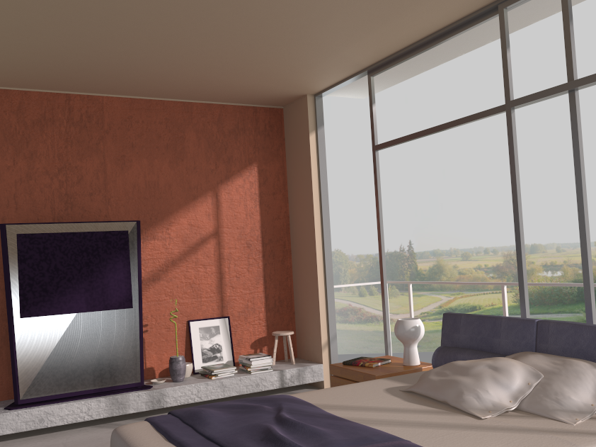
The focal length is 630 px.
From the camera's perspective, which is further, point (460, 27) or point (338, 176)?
point (338, 176)

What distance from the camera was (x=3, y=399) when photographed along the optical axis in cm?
573

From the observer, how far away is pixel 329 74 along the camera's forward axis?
6.07 meters

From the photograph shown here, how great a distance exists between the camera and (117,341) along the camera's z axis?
5780 mm

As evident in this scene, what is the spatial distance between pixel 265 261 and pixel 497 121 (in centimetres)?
1788

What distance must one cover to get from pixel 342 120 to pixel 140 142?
1797cm

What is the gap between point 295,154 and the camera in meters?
7.05

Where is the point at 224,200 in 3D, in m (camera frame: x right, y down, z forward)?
(-0.81, -0.25, 6.86)

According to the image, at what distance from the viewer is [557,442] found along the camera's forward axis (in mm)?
2643

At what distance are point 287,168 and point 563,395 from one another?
183 inches

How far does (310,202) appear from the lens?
6.78 metres

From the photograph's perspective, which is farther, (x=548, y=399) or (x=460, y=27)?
(x=460, y=27)

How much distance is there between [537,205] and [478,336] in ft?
64.5

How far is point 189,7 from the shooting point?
14.1 feet

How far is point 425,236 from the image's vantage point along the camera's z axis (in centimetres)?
2305

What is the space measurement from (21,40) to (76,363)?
9.01ft

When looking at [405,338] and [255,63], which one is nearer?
[405,338]

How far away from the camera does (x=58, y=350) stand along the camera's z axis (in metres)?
5.54

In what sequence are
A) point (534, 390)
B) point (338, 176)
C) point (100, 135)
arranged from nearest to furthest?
point (534, 390)
point (100, 135)
point (338, 176)

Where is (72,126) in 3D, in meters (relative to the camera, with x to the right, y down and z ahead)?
(-2.21, -0.95, 6.18)

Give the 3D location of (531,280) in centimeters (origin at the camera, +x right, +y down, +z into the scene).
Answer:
(834, 202, 2225)

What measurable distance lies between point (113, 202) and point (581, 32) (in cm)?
2096

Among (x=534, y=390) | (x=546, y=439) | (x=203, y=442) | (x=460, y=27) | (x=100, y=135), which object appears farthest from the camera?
(x=100, y=135)
